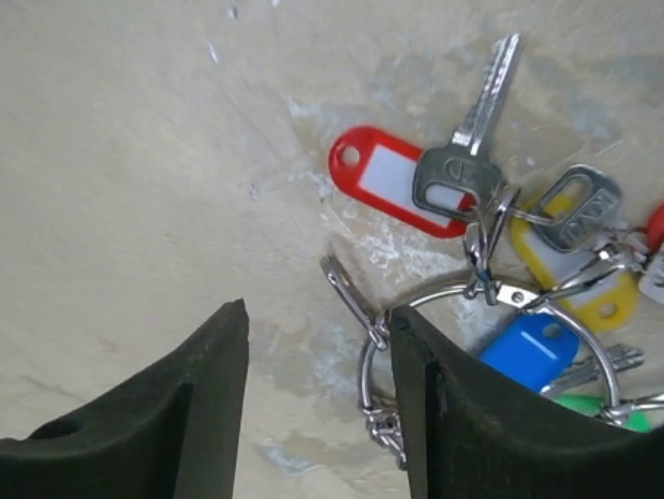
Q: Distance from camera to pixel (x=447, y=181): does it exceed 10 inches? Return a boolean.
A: False
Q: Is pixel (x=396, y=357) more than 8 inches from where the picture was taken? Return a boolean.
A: False
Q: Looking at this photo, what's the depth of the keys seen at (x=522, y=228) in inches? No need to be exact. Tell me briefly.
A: Close to 7 inches.
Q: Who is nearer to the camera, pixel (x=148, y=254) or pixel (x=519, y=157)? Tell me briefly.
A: That's pixel (x=519, y=157).
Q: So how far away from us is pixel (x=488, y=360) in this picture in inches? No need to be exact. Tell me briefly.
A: Around 7 inches.
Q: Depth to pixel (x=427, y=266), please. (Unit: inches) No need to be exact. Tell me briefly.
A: 7 inches or so.
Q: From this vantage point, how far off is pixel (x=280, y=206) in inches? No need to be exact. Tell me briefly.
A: Maybe 7 inches.
